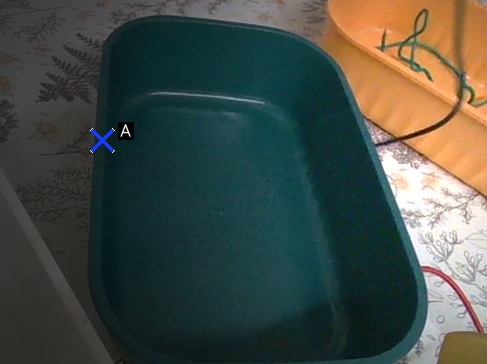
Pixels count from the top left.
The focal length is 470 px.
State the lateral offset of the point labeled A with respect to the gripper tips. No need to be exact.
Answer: About 0.05 meters left.
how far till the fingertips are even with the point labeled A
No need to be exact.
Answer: 0.17 meters in the pointing direction.
